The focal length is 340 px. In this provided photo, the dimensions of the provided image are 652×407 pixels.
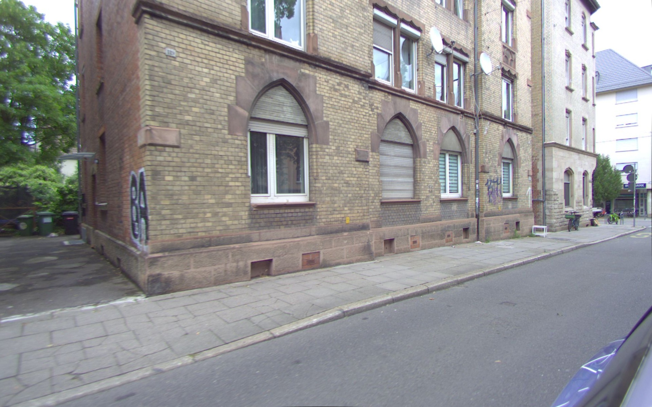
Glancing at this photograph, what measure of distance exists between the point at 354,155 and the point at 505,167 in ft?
32.5

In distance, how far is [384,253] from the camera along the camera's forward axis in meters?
9.35

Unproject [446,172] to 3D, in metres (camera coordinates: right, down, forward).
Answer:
(4.51, -0.96, 12.20)

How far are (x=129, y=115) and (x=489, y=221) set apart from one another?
42.2 ft

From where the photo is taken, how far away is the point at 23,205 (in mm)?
15783

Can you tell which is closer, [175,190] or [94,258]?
[175,190]

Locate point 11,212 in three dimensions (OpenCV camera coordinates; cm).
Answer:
(-1643, 66, 1785)

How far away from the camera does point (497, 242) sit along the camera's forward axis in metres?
12.6

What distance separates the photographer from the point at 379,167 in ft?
30.6

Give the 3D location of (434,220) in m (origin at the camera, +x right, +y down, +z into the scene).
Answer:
(3.73, 0.68, 11.12)

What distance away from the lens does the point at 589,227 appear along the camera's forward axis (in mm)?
19983

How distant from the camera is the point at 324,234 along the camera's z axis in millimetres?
7683

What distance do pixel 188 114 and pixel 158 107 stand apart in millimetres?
480

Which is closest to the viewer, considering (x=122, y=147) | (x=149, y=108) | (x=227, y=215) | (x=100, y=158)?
(x=149, y=108)

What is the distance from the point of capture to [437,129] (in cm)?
1126

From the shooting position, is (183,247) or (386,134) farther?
(386,134)

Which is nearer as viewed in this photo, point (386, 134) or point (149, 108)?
point (149, 108)

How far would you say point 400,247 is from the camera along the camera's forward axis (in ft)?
32.3

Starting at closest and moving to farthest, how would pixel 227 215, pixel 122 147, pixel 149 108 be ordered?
pixel 149 108 → pixel 227 215 → pixel 122 147

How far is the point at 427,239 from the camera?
10.7 metres

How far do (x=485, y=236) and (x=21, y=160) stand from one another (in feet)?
79.5

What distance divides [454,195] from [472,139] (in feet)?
7.39

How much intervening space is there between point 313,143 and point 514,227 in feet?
36.9
